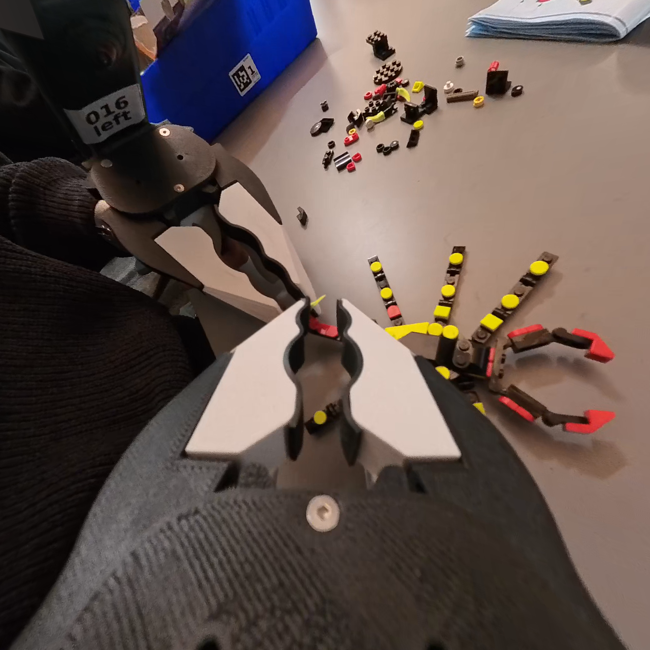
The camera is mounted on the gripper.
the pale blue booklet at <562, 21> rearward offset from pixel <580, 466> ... 9.2 centimetres
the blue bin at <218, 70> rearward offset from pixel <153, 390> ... 15.8 centimetres
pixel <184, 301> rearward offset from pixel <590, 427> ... 126.9 centimetres
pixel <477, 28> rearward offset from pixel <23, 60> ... 15.6 centimetres
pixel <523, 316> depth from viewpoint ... 15.7 centimetres
